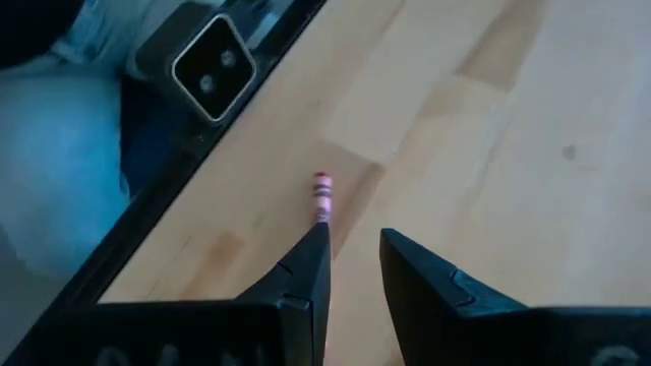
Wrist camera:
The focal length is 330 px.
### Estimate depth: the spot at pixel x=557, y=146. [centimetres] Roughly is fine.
16 cm

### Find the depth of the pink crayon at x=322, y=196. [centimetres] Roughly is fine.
17 cm

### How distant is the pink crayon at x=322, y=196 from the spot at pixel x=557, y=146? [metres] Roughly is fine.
0.12 m

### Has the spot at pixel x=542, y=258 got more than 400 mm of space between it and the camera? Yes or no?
no

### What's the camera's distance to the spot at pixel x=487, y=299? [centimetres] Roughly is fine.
6 cm

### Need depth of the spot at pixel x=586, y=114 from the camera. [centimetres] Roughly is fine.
16 cm

